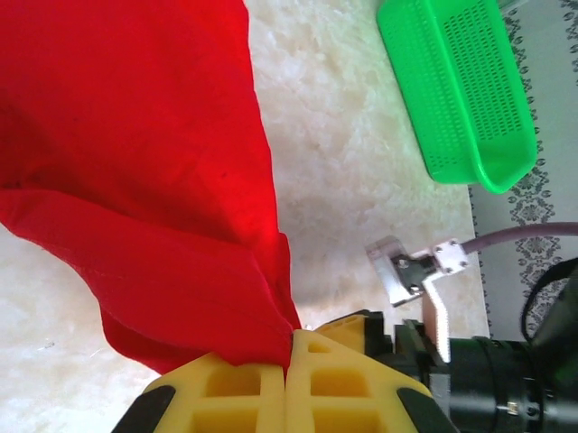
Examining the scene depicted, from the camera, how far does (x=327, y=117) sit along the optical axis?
0.462 meters

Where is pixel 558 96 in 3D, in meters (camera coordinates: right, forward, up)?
(0.485, 0.619, 0.216)

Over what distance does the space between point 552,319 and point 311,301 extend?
24.5cm

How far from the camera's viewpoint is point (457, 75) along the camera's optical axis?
69.0cm

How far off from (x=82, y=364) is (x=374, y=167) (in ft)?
1.355

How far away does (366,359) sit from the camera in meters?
0.074

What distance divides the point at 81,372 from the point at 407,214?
0.454 metres

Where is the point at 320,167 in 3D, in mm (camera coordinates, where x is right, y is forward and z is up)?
(46, 441, 65)

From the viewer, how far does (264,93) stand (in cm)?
40.5

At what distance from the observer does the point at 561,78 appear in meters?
0.615

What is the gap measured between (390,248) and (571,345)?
101 mm

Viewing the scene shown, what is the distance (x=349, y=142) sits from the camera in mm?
481

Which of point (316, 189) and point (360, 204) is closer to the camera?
point (316, 189)

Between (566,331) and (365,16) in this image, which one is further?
(365,16)

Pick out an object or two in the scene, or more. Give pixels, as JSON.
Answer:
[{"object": "green basket", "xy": [461, 81]}, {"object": "red t-shirt", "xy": [135, 135]}]

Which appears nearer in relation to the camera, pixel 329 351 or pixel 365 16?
pixel 329 351

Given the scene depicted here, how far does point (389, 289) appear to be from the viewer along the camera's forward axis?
8.75 inches

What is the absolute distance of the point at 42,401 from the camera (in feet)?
0.806
